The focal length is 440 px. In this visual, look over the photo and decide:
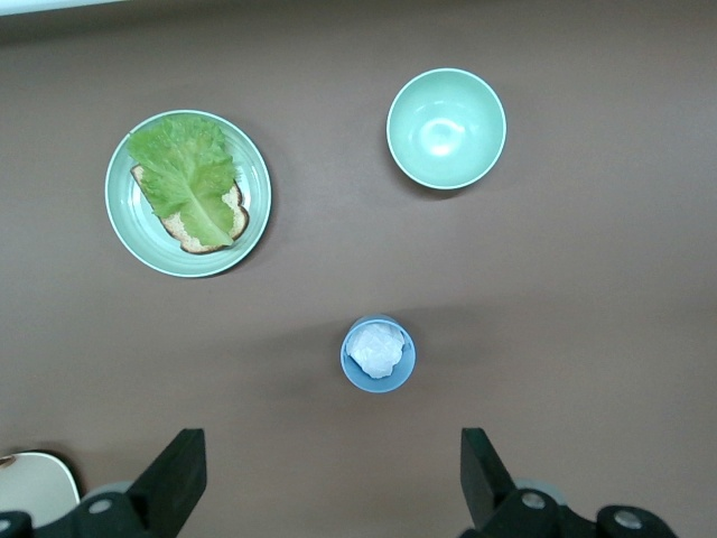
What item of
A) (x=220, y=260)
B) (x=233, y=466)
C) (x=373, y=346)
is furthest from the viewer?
(x=233, y=466)

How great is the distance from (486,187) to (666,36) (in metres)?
0.288

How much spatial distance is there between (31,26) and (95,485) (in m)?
0.589

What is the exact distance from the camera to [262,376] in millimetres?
564

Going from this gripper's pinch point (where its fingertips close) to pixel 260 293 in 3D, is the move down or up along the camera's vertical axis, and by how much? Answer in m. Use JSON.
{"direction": "up", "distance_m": 0.038}

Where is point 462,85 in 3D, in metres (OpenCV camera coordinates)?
(0.115, -0.217, 0.498)

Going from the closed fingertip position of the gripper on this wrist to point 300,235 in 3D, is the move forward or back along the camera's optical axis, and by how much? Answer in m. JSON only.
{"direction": "forward", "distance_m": 0.386}

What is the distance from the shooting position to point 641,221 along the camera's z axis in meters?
0.553

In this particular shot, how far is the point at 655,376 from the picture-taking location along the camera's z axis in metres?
0.570

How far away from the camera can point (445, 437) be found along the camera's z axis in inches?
22.57

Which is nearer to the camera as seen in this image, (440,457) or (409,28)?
(409,28)

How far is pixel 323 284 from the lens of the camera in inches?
21.87

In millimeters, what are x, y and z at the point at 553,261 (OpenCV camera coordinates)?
(247, -16, 556)

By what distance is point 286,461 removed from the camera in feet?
1.881

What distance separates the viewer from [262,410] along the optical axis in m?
0.568

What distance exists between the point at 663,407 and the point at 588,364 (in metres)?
0.120

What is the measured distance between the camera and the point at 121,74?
0.534 metres

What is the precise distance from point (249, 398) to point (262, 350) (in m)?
0.067

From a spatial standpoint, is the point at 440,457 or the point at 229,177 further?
the point at 440,457

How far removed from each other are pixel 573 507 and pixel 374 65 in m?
0.636

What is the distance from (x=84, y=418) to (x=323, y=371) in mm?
321

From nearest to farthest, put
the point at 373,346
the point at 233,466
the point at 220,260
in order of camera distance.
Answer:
the point at 373,346, the point at 220,260, the point at 233,466

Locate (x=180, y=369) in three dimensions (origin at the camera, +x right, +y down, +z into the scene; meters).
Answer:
(-0.235, 0.124, 0.562)

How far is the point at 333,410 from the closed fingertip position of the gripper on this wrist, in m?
0.422

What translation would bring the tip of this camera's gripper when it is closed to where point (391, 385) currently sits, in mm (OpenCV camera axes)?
(43, 60, 316)

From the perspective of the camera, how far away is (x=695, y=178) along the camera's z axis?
1.804 feet

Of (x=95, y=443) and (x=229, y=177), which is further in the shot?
(x=95, y=443)
